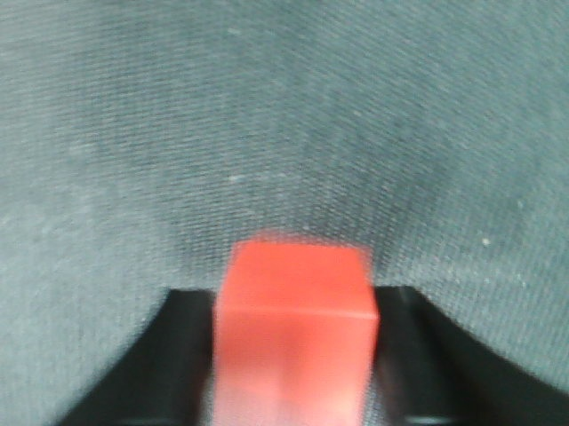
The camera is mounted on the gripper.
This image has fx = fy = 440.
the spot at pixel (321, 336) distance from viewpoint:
89 millimetres
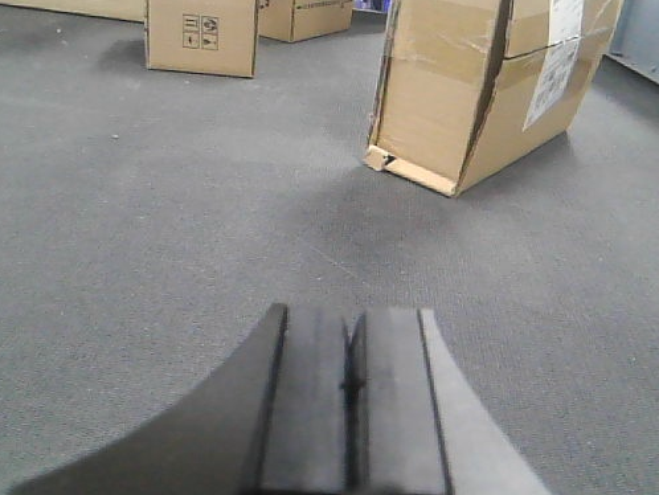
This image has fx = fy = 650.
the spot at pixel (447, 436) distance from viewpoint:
88 millimetres
